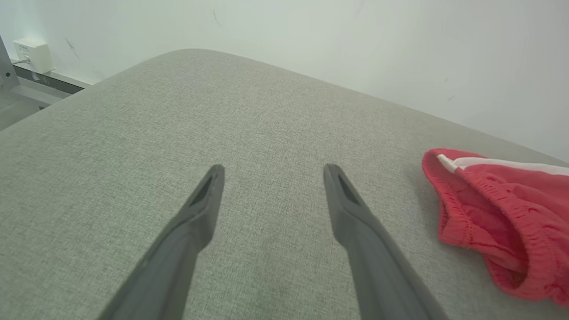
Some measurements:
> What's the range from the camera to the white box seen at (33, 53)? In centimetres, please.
70.2 cm
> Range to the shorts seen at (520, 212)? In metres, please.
0.178 m
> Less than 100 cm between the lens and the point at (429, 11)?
Yes
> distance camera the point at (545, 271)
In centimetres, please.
15.8 cm
